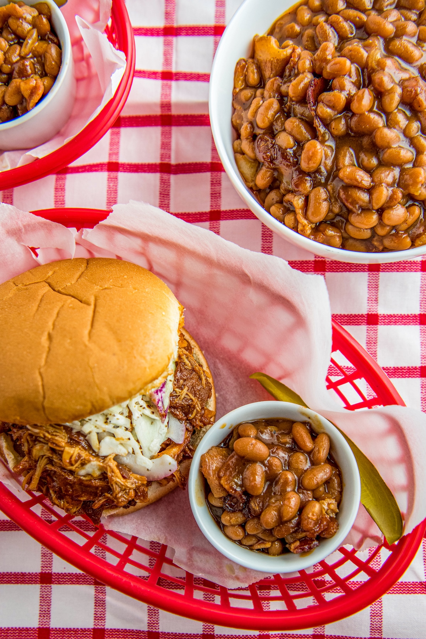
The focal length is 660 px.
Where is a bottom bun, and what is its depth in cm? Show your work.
Location: (194, 441)
Endpoints: (129, 514), (208, 365)
Size in the image = sqrt((208 - 129)^2 + (514 - 365)^2) = 169 px
Actual size ≈ 8.2 cm
Distance = focal length * actual size / size in the image = 660 * 8.2 / 169 = 32.0 cm
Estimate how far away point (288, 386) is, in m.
0.342
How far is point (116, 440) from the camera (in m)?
0.288
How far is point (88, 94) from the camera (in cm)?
35.9
